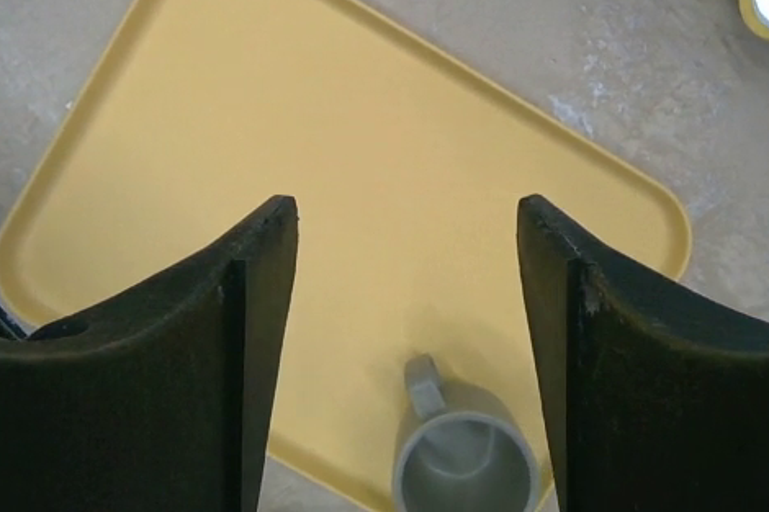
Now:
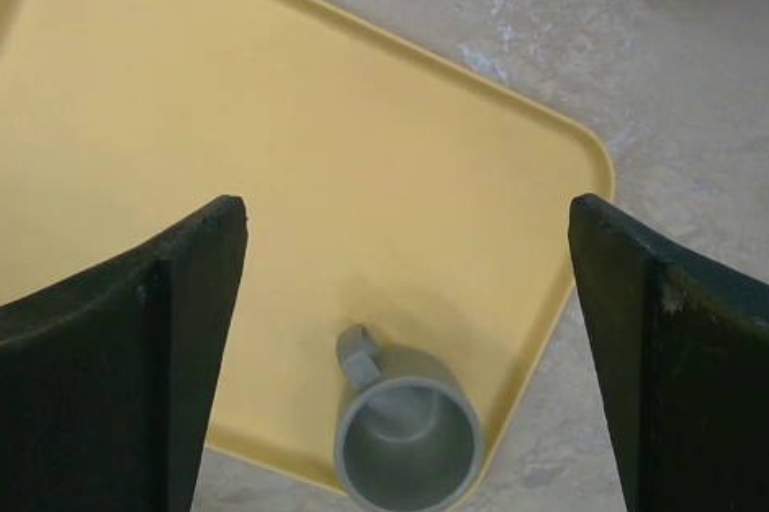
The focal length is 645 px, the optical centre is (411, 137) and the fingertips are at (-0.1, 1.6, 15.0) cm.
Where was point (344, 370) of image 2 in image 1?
[410, 397]
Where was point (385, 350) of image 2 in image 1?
[448, 383]
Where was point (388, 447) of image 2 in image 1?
[442, 481]
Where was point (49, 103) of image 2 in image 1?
[166, 110]
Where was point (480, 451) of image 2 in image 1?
[534, 495]
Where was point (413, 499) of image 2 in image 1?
out of view
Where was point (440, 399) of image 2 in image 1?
[498, 438]
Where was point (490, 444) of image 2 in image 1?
[543, 488]
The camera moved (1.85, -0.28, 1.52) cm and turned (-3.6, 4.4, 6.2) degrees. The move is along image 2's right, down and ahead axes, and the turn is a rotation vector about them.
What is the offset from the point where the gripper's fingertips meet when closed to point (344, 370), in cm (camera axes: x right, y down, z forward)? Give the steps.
Match in image 1: (410, 397)
Lens distortion: small
Corrected for the turn = (410, 397) rotated by (3.6, -4.4, -6.2) degrees = (386, 353)
Parallax in x = 386 − 344 = 42 px
Pixels from centre = 386 − 411 = -25 px
Depth = (focal length × move right − pixels from centre × move ahead) / parallax = (645 × 1.85 − (-25) × 1.52) / 42 = (1193.25 − (-38)) / 42 = 1231.25 / 42 = 29.3 cm
Right of the camera = (x − centre x) × depth / focal length = (344 − 411) × 29.3 / 645 = -3.0 cm
Down from the camera = (y − centre y) × depth / focal length = (370 − 137) × 29.3 / 645 = 10.6 cm
Offset = (right, down, depth) − fingertips = (-3.0, 10.6, 29.3) − (-0.1, 1.6, 15.0) = (-2.9, 9.0, 14.3) cm
Would closing now pinch that exact spot? no
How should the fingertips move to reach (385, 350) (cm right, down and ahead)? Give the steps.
Match in image 1: (448, 383)
Lens distortion: small
Corrected for the turn = (448, 383) rotated by (3.6, -4.4, -6.2) degrees = (422, 334)
Parallax in x = 422 − 385 = 37 px
Pixels from centre = 422 − 411 = 11 px
Depth = (focal length × move right − pixels from centre × move ahead) / parallax = (645 × 1.85 − 11 × 1.52) / 37 = (1193.25 − 16.72) / 37 = 1176.53 / 37 = 31.8 cm
Right of the camera = (x − centre x) × depth / focal length = (385 − 411) × 31.8 / 645 = -1.3 cm
Down from the camera = (y − centre y) × depth / focal length = (350 − 137) × 31.8 / 645 = 10.5 cm
Offset = (right, down, depth) − fingertips = (-1.3, 10.5, 31.8) − (-0.1, 1.6, 15.0) = (-1.2, 8.9, 16.8) cm
Would closing now pinch that exact spot? no
